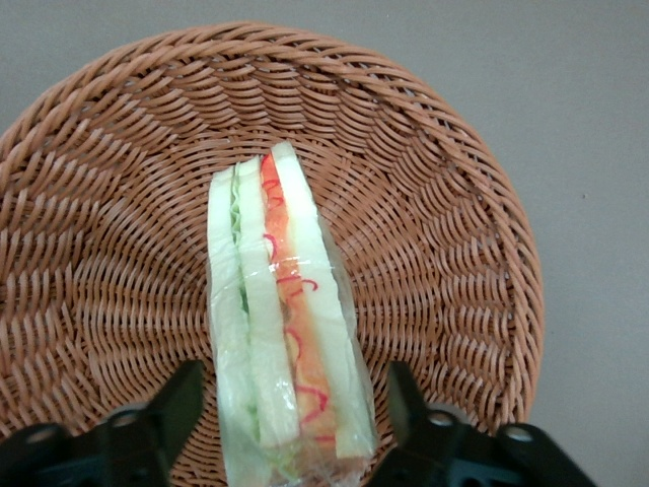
Query: Robot self-check: advance 0.1 m in gripper direction; still short of the basket @ <112, 159>? Yes or no?
Result: No.
Query: Which side of the fingers is the basket @ <112, 159> on, and how far over?
Result: 0.103 m left.
Query: Find the gripper-frame vertical offset from the pointing axis to the basket @ <112, 159>.
Result: 0.091 m up.
